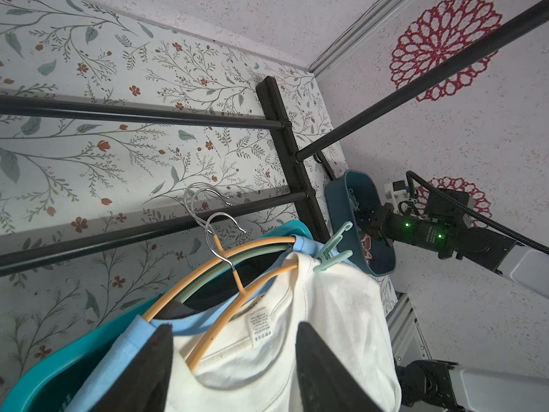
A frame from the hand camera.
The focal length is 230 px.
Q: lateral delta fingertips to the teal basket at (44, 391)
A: Close to 0.129 m left.
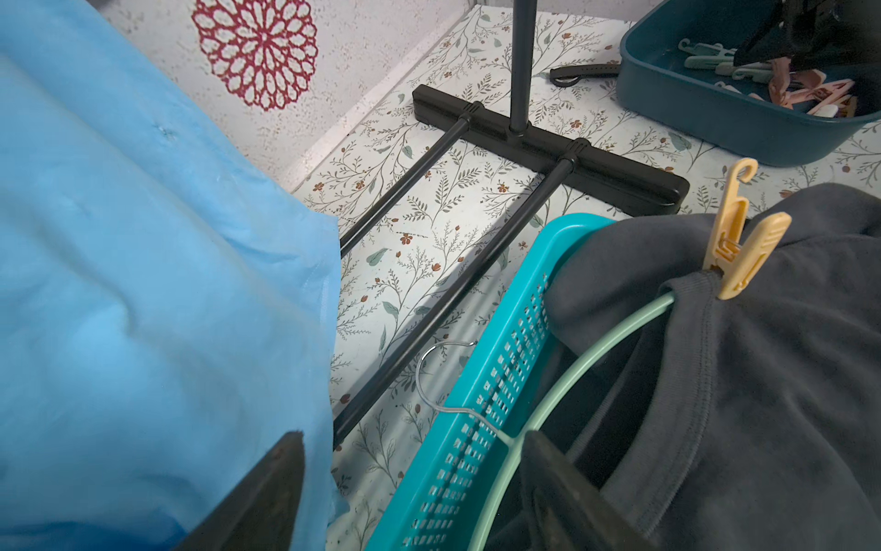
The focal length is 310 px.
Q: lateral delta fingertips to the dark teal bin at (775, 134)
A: Close to 0.351 m right.
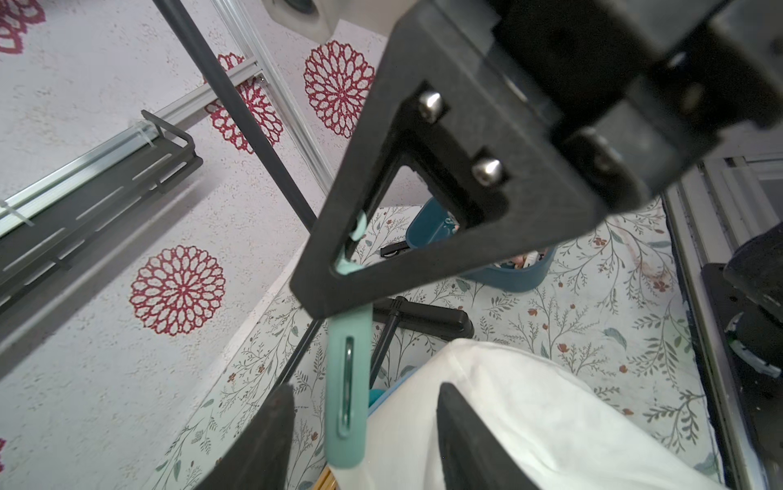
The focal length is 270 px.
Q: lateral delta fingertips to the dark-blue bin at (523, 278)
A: Close to 0.217 m right.
